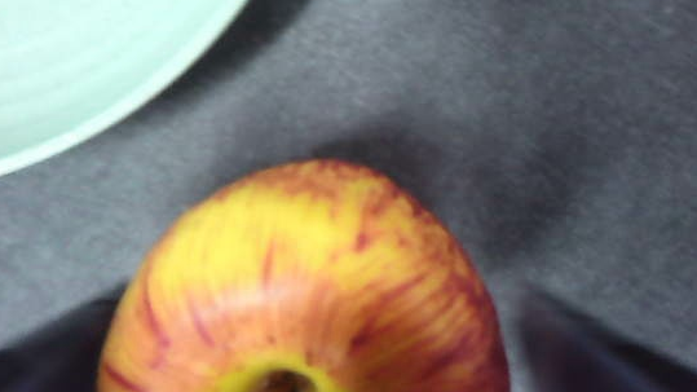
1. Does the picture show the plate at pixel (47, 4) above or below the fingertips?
Above
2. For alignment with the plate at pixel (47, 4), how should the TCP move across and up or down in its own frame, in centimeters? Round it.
Left 7 cm / up 6 cm
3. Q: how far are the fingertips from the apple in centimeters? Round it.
Around 5 cm
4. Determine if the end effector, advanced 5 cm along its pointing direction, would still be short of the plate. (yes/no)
No
